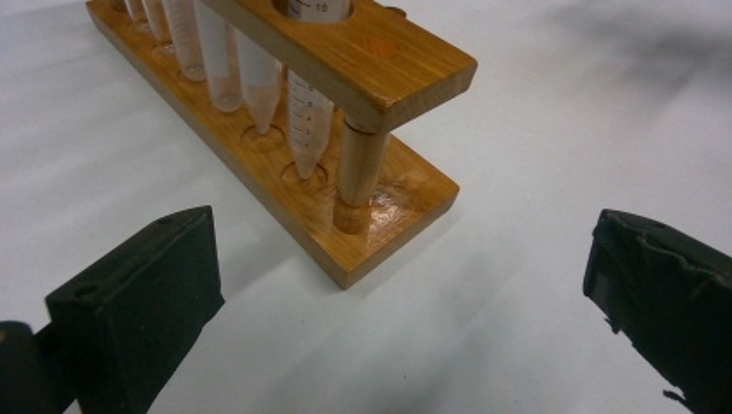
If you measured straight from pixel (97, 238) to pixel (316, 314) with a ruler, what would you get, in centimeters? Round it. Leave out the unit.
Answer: 9
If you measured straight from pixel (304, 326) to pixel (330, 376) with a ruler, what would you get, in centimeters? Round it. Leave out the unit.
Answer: 2
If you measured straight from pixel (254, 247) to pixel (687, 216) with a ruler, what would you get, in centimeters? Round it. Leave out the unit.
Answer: 21
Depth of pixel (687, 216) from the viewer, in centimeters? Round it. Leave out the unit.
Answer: 19
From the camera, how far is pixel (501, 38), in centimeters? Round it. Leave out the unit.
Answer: 29
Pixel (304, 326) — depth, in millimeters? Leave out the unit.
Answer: 134
